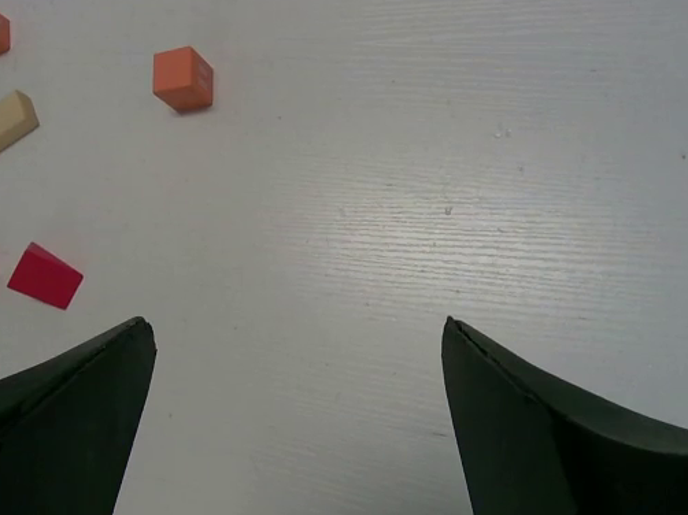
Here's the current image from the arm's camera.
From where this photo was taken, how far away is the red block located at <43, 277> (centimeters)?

The image puts the red block located at <43, 277> at a depth of 37.7 cm.

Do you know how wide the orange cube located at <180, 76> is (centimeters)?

The real-world width of the orange cube located at <180, 76> is close to 4.0 cm.

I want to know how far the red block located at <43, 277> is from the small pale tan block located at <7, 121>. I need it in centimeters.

The direct distance between the red block located at <43, 277> and the small pale tan block located at <7, 121> works out to 13.7 cm.

